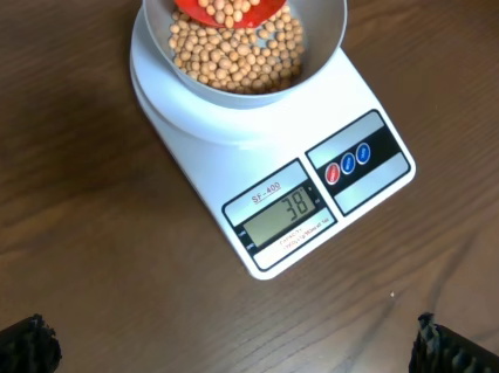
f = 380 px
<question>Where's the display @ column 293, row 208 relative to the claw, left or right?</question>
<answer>right</answer>
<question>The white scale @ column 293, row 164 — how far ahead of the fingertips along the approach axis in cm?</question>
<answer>roughly 18.9 cm</answer>
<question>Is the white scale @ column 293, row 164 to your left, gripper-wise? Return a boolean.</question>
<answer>false</answer>
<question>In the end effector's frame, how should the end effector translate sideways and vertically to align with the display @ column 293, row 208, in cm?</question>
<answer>right by 4.0 cm and down by 4.6 cm</answer>
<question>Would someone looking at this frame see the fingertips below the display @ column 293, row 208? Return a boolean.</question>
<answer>true</answer>
